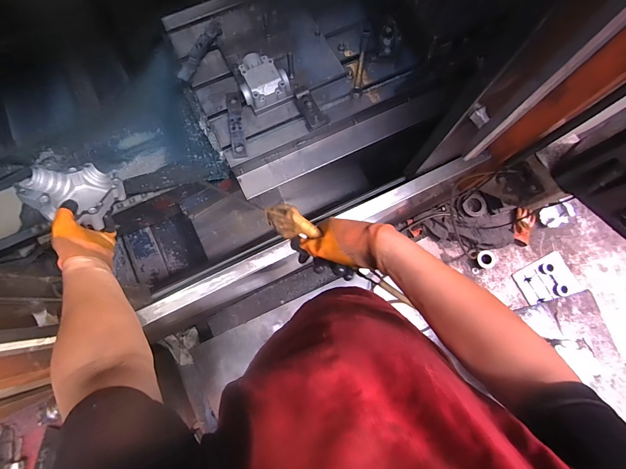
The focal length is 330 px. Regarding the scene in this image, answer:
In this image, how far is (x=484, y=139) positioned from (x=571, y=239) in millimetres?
1322

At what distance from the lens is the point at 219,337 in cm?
143.2

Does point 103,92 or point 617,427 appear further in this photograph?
point 103,92

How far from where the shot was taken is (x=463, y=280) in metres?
0.393

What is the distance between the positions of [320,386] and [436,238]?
1401mm

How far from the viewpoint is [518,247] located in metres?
1.578

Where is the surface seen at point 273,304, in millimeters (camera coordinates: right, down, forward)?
(-191, 339, 1579)

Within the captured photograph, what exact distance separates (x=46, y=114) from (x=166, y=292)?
1309mm

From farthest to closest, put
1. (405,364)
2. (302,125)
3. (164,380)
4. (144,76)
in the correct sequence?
(164,380)
(144,76)
(302,125)
(405,364)

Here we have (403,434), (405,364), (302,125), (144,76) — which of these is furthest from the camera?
(144,76)

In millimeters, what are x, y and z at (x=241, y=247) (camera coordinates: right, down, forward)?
(-267, 51, 1223)

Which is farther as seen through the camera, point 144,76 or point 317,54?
point 144,76

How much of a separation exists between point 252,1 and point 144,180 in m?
0.682

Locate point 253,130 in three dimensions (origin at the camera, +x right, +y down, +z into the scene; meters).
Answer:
(-0.174, -0.301, 0.945)

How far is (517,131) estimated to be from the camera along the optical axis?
0.885 meters

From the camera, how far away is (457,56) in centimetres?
92.1

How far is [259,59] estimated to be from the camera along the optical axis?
3.080 feet

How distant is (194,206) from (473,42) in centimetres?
99.8

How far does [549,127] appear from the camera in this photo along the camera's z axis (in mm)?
806

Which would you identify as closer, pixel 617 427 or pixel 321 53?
pixel 617 427

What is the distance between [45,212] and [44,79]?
55.09 inches

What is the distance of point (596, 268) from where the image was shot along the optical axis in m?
1.560

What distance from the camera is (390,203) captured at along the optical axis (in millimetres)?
977
